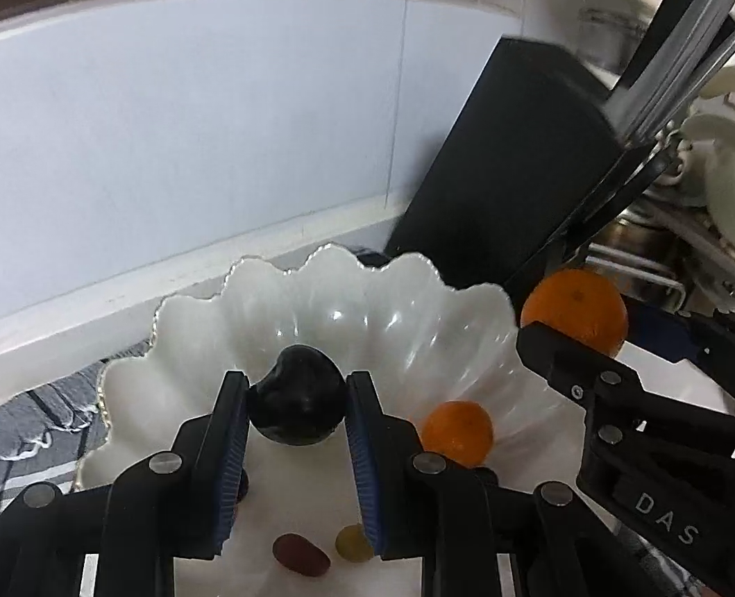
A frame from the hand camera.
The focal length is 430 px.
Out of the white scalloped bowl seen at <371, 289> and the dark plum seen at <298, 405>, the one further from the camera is the white scalloped bowl.
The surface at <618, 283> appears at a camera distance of 39.8 cm.
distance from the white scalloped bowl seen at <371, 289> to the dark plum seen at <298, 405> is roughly 20.0 cm
